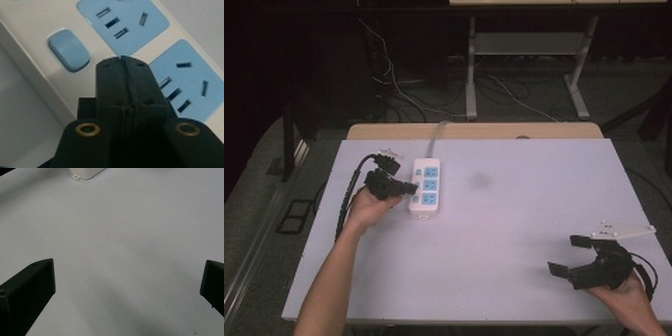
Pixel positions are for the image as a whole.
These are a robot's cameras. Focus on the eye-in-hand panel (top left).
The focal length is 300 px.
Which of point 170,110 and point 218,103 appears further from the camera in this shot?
point 218,103

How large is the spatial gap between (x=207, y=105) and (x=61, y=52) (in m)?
0.067

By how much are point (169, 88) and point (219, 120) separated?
0.085 feet

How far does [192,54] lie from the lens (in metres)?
0.139

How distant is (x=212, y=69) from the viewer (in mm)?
140

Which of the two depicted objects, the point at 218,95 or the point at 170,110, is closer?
the point at 170,110

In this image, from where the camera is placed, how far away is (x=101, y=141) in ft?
0.223

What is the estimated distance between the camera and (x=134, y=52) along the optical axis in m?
0.131

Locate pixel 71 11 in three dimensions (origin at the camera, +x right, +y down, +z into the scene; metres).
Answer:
(-0.018, -0.032, 0.128)

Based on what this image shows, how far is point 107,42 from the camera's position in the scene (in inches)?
5.06

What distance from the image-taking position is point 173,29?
141 millimetres

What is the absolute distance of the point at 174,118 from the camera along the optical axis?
78 millimetres

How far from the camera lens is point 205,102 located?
13.3 cm

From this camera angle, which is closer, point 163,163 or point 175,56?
point 163,163

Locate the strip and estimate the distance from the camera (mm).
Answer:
(8, 27), 119 mm

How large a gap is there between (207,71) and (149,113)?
0.071 meters

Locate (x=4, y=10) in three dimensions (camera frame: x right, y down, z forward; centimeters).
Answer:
(-4.6, -3.1, 12.1)

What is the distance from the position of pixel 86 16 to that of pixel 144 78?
0.053m
